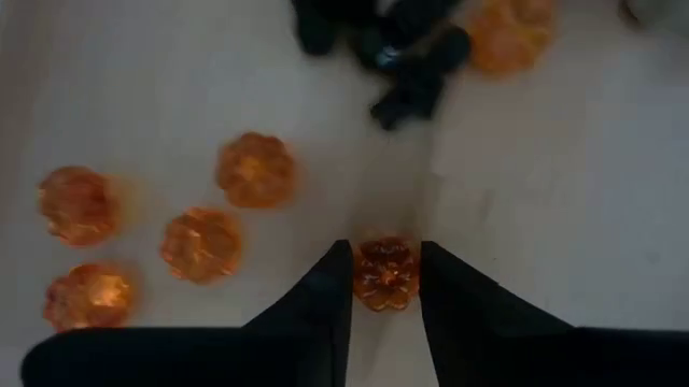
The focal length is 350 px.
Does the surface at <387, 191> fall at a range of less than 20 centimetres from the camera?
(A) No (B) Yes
B

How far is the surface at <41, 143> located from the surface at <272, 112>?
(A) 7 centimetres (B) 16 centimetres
A

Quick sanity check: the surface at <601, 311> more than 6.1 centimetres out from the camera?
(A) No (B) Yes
B

